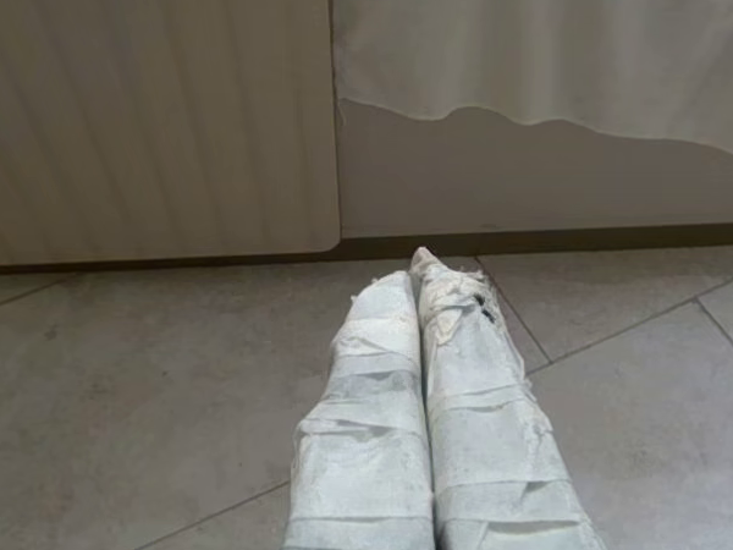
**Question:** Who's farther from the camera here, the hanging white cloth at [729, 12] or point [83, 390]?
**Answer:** point [83, 390]

